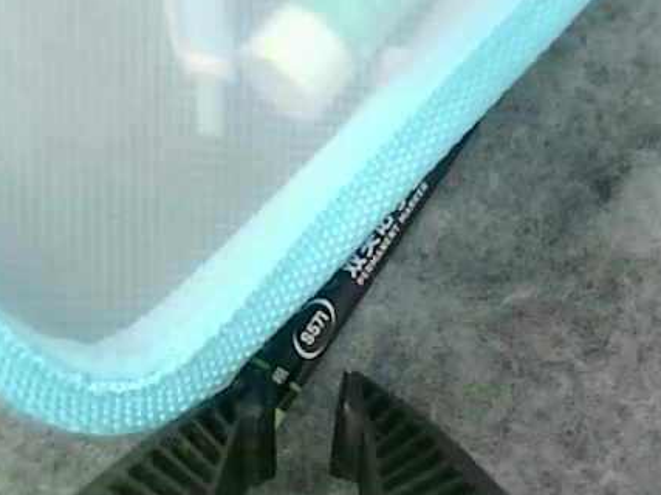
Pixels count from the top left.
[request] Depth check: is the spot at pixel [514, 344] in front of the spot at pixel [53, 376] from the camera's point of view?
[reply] no
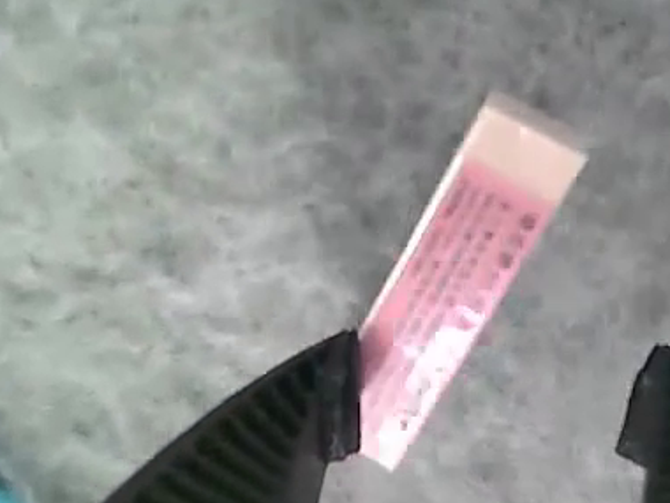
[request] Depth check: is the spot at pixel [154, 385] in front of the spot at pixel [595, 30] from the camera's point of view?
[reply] no
